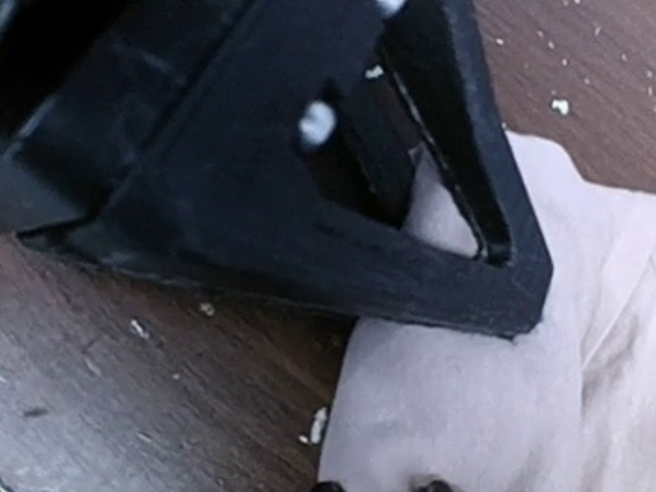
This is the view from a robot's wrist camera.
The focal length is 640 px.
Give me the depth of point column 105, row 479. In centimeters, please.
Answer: 11.3 cm
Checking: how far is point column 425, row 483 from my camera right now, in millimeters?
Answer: 94 mm
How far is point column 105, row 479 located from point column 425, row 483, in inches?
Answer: 2.4 in
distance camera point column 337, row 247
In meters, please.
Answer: 0.066 m
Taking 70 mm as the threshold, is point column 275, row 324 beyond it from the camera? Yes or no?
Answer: Yes
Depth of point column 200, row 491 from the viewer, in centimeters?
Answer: 11.5 cm
